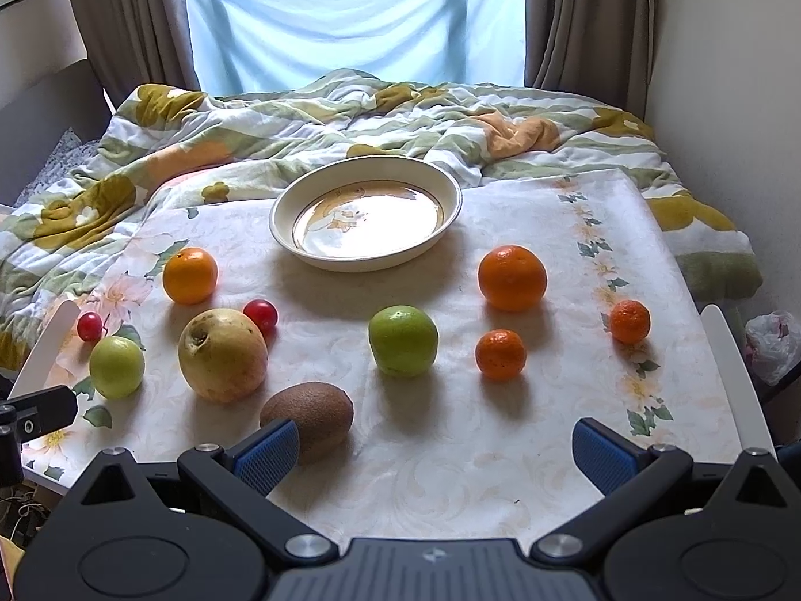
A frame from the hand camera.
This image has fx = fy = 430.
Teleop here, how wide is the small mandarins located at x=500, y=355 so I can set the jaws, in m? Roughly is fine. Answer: 0.04
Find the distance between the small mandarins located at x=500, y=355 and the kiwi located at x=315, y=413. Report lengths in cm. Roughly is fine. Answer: 13
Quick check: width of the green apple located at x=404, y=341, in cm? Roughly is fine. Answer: 5
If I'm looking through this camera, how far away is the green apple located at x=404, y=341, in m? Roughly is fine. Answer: 0.29
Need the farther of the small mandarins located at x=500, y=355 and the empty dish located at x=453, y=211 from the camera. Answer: empty dish
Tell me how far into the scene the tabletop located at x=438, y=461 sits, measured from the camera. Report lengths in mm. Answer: 272
